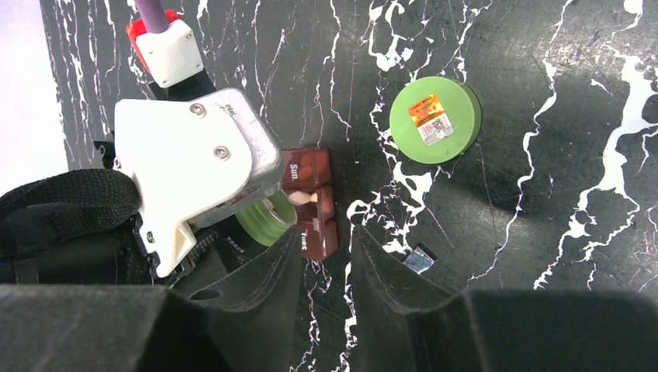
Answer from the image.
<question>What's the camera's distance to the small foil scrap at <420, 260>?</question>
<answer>Around 22.6 centimeters</answer>
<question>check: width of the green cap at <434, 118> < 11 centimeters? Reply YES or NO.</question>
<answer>YES</answer>
